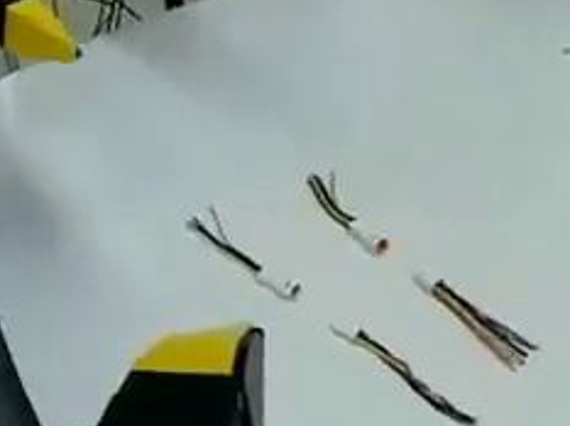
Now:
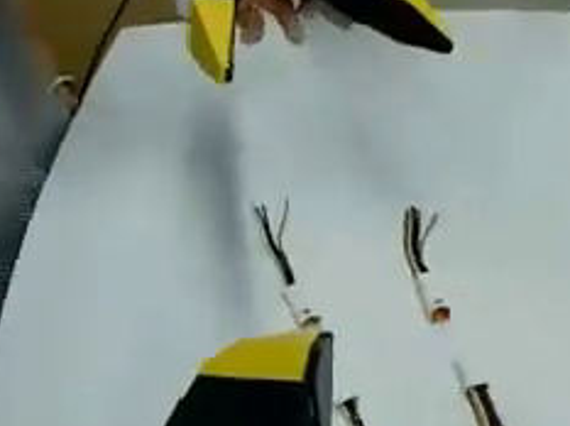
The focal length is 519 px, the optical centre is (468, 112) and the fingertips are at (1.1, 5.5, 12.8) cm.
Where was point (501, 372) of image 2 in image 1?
[450, 267]
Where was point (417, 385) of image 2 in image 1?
[395, 300]
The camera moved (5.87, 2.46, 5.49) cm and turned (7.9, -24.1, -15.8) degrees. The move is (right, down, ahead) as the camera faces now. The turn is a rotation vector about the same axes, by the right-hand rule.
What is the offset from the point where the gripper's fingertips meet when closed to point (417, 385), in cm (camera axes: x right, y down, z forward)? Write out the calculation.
Match in image 1: (395, 300)
Lens distortion: significant, but it mostly cancels in the depth
With the camera's turn undone = (395, 300) rotated by (-7.9, 24.1, 15.8) degrees = (554, 390)
Disparity in x = 554 - 417 = 137 px
Pixels from centre = 554 - 468 = 86 px
Depth = (focal length · move right - pixels from centre · move ahead) / disparity = (519 · 5.87 - 86 · 5.49) / 137 = (3046.53 - 472.14) / 137 = 2574.39 / 137 = 18.8 cm
Right of the camera ≈ -2.1 cm
Down from the camera ≈ 11.0 cm
From the fingertips = (right, down, depth) - fingertips = (-2.1, 11.0, 18.8) - (1.1, 5.5, 12.8) = (-3.2, 5.5, 6.0) cm
Would closing now pinch that exact spot? no
